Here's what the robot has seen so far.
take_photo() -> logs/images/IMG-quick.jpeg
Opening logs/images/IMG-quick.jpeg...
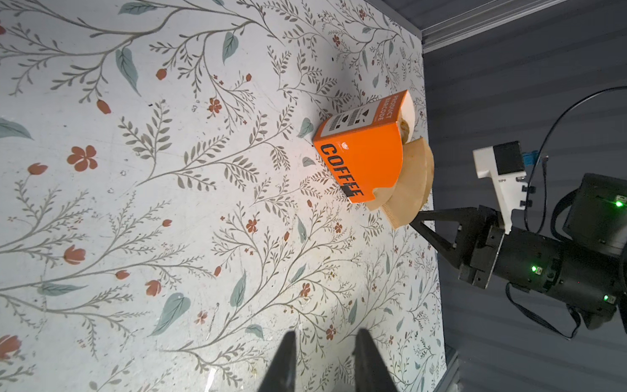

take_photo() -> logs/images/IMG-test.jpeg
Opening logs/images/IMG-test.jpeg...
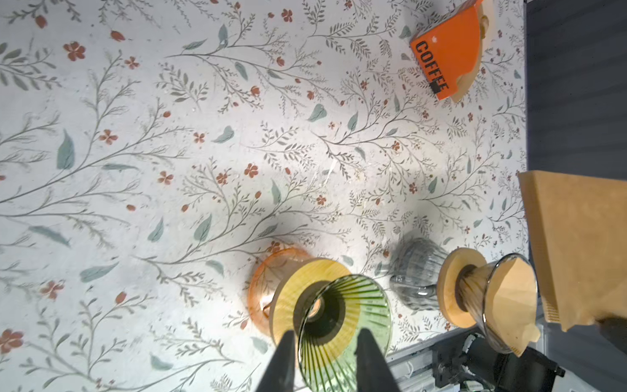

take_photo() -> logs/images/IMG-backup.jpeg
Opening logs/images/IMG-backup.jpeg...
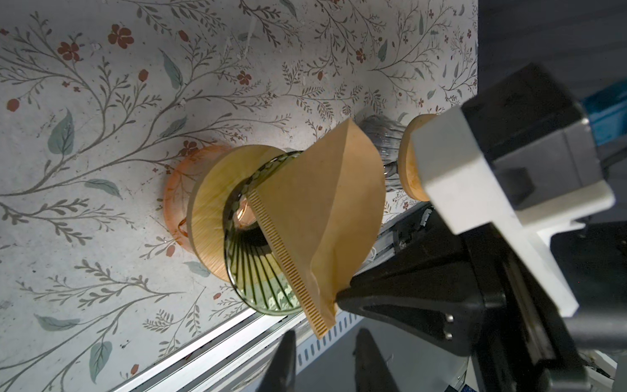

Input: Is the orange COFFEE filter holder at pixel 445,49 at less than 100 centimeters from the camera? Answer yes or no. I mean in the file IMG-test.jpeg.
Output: yes
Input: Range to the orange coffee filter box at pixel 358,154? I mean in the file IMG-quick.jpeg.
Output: roughly 33.3 centimeters
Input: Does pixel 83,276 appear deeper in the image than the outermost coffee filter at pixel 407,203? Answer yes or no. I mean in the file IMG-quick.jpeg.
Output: no
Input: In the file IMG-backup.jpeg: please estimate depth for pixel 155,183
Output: roughly 26.1 centimeters
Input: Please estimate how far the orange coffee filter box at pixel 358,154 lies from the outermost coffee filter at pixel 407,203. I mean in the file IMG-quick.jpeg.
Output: roughly 8.4 centimeters
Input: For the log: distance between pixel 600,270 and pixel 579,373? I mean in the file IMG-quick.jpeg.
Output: roughly 45.6 centimeters
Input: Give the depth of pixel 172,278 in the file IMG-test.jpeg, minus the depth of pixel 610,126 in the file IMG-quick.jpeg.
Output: -15.6 centimeters
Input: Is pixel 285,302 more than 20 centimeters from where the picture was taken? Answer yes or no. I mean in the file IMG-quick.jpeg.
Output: yes
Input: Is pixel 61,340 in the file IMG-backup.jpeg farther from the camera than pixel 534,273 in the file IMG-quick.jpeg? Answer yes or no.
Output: no
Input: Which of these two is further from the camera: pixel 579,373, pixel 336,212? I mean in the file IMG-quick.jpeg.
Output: pixel 579,373
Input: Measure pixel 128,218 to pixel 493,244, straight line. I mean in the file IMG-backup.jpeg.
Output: roughly 27.4 centimeters
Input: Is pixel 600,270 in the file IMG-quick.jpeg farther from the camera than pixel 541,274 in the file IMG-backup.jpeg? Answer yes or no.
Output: yes
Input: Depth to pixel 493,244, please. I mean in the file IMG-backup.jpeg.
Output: roughly 13.7 centimeters
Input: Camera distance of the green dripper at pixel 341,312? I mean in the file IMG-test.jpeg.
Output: roughly 30.0 centimeters
